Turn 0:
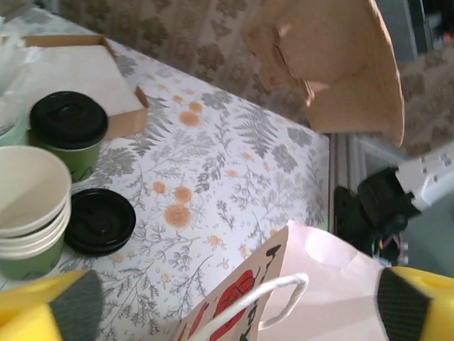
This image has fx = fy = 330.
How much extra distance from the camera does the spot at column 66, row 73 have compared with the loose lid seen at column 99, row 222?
About 11.2 cm.

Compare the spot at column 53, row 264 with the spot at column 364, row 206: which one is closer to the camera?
The spot at column 53, row 264.

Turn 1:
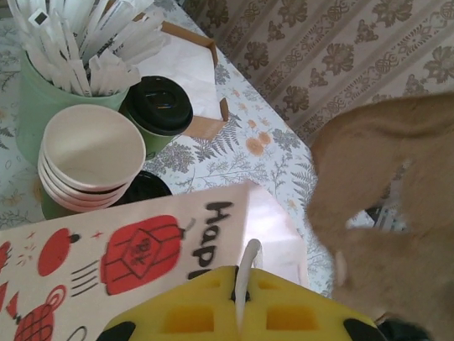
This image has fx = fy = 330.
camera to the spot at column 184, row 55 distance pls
About 59.9 cm.

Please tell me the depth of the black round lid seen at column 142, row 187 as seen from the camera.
About 45.1 cm.

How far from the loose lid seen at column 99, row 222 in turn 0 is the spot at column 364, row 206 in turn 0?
About 39.0 cm.

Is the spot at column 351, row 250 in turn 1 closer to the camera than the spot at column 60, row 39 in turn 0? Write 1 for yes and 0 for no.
1

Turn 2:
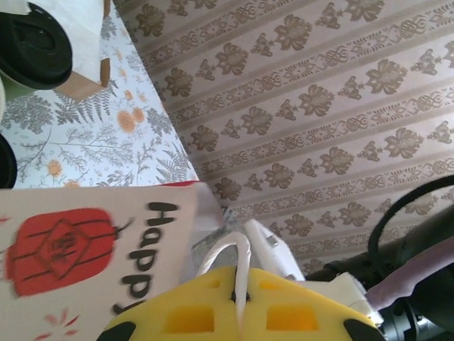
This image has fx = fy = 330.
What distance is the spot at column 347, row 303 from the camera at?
About 11.2 cm.

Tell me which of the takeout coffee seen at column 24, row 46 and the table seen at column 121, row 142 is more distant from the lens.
The table.

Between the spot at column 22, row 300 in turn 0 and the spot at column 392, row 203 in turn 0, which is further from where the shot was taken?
The spot at column 392, row 203 in turn 0.

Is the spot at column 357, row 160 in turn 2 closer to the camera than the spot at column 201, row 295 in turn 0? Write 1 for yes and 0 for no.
0

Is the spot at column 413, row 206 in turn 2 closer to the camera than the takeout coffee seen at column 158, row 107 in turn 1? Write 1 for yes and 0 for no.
0

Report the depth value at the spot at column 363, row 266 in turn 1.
About 10.8 cm.

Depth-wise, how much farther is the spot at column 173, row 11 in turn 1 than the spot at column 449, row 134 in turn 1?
About 62.7 cm.

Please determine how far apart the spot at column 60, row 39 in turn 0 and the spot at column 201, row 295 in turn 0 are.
About 49.5 cm.

